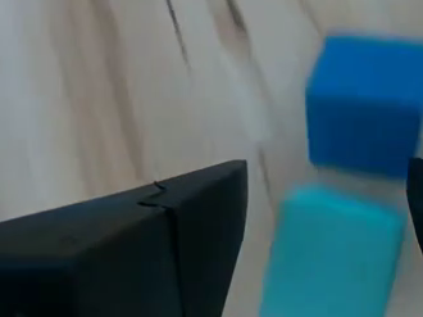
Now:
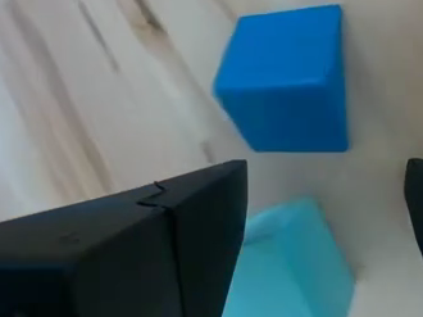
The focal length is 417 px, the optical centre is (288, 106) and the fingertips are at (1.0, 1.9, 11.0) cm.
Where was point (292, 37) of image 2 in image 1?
[389, 61]
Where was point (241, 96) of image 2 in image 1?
[324, 105]
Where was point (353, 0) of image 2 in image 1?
out of view
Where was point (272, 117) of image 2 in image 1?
[345, 131]
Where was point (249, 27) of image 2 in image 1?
[341, 45]
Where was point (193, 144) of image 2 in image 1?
[248, 143]
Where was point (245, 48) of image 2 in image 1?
[337, 62]
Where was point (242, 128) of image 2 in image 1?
[311, 136]
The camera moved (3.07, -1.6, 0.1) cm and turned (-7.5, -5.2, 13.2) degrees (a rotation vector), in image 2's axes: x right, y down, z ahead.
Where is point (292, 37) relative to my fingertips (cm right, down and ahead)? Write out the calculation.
In image 1: (389, 61)
Lens distortion: small
With the camera's turn undone = (389, 61) rotated by (7.5, 5.2, -13.2) degrees = (413, -25)
Shift in x = 413 - 292 = 121 px
Pixels from centre = 413 - 288 = 125 px
Depth = (focal length × move right - pixels from centre × move ahead) / shift = (417 × 3.07 - 125 × 0.1) / 121 = (1280.19 - 12.5) / 121 = 1267.69 / 121 = 10.5 cm
Right of the camera = (x - centre x) × depth / focal length = (292 - 288) × 10.5 / 417 = 0.1 cm
Down from the camera = (y - centre y) × depth / focal length = (37 - 106) × 10.5 / 417 = -1.7 cm
From the fingertips = (right, down, depth) - fingertips = (0.1, -1.7, 10.5) - (1.0, 1.9, 11.0) = (-0.9, -3.6, -0.5) cm
Would closing now pinch that exact spot? no
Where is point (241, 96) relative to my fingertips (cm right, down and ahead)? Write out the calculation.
In image 1: (324, 105)
Lens distortion: small
With the camera's turn undone = (324, 105) rotated by (7.5, 5.2, -13.2) degrees = (355, 37)
Shift in x = 355 - 241 = 114 px
Pixels from centre = 355 - 288 = 67 px
Depth = (focal length × move right - pixels from centre × move ahead) / shift = (417 × 3.07 - 67 × 0.1) / 114 = (1280.19 - 6.7) / 114 = 1273.49 / 114 = 11.2 cm
Right of the camera = (x - centre x) × depth / focal length = (241 - 288) × 11.2 / 417 = -1.3 cm
Down from the camera = (y - centre y) × depth / focal length = (96 - 106) × 11.2 / 417 = -0.3 cm
From the fingertips = (right, down, depth) - fingertips = (-1.3, -0.3, 11.2) - (1.0, 1.9, 11.0) = (-2.3, -2.2, 0.2) cm
Would closing now pinch that exact spot? no
